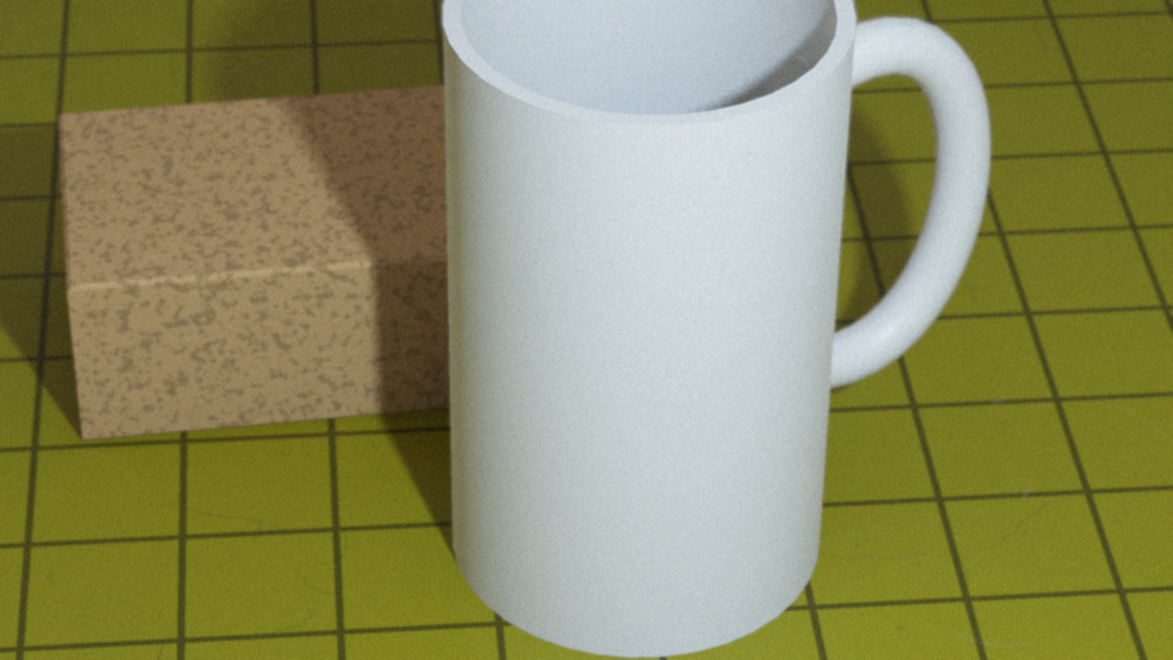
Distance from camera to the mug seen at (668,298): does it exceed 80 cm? no
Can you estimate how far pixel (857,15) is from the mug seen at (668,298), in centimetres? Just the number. 23.7
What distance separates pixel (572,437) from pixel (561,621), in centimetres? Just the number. 4.2
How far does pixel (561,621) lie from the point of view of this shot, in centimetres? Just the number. 57.1
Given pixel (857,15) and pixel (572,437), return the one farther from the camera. pixel (857,15)
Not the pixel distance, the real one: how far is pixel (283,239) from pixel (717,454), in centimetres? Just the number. 10.7
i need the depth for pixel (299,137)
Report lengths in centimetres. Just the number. 63.8
